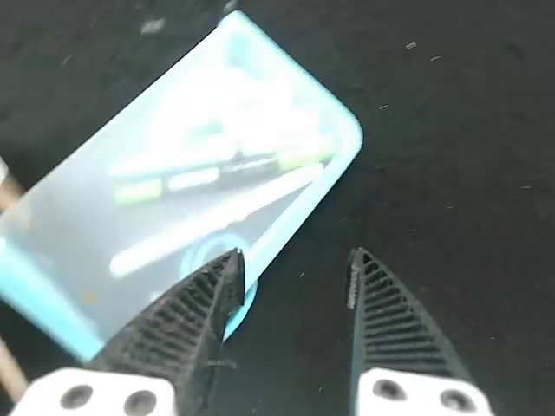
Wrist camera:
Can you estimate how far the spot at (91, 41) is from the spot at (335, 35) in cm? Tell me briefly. Looks like 16.9 cm.
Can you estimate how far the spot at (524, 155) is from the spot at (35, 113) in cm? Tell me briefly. Looks like 33.5 cm.
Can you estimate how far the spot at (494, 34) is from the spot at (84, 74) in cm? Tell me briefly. Looks like 30.3 cm.
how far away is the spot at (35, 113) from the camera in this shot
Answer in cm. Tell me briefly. Estimated at 24.7 cm.
